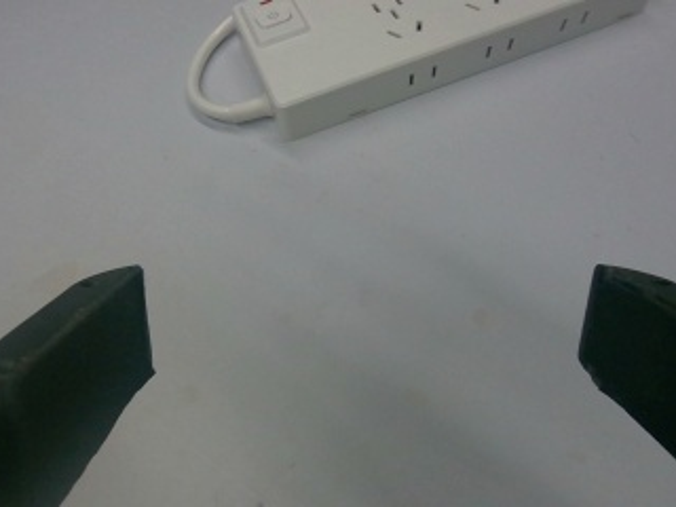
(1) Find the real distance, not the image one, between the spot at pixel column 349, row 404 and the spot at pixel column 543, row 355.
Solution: 77 millimetres
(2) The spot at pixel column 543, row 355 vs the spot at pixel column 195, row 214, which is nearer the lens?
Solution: the spot at pixel column 543, row 355
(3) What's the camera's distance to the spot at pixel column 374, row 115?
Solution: 241 millimetres
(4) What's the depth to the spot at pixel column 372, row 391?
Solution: 178 millimetres
